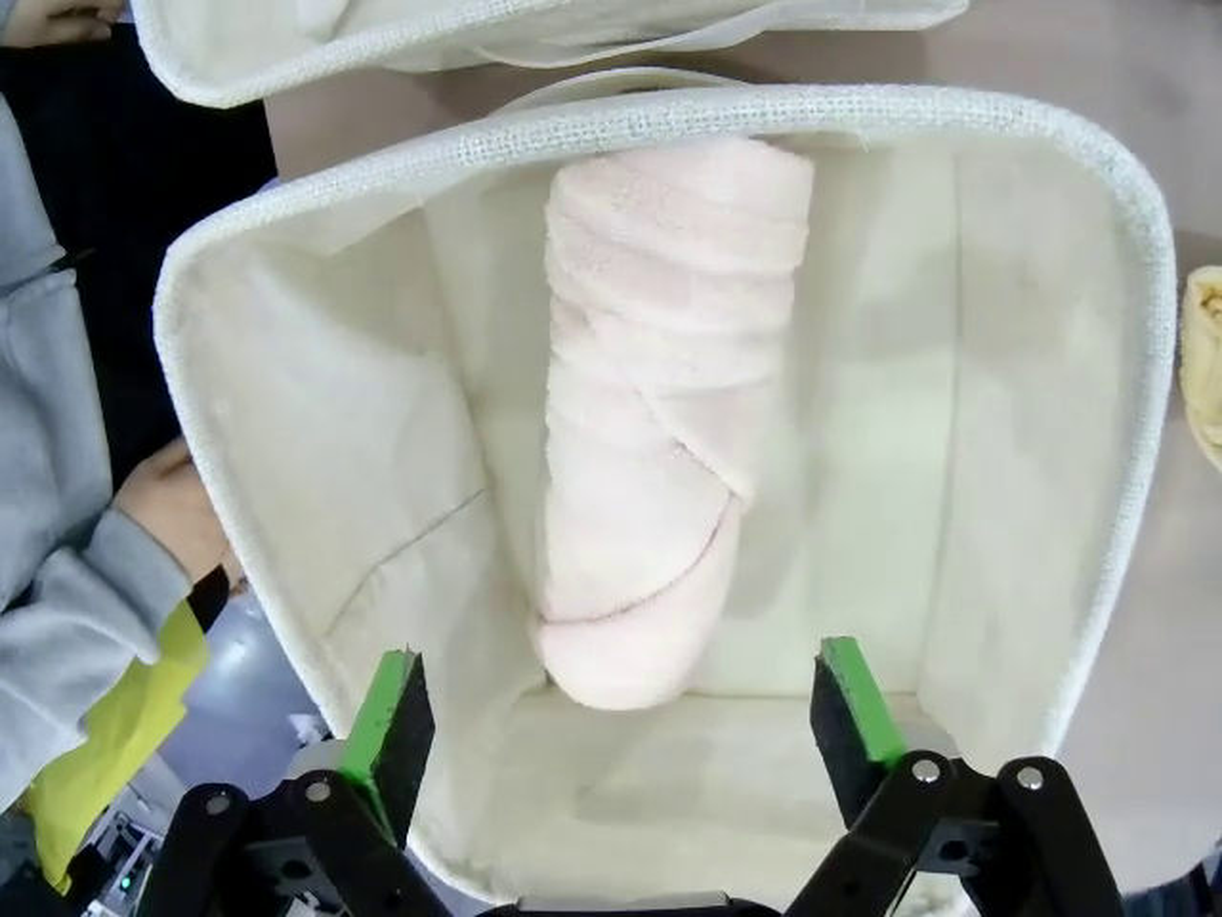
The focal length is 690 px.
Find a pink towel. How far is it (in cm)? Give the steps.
Position in the image: (657, 421)
Edge pixels: (545, 411), (767, 434)
Size in pixels = sqrt((767 - 545)^2 + (434 - 411)^2) = 223 px
Real size: about 7.1 cm
Depth = focal length * real size / size in pixels = 690 * 7.1 / 223 = 22.0 cm
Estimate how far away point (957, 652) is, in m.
0.26
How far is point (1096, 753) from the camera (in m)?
0.32
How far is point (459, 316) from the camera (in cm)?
25.9
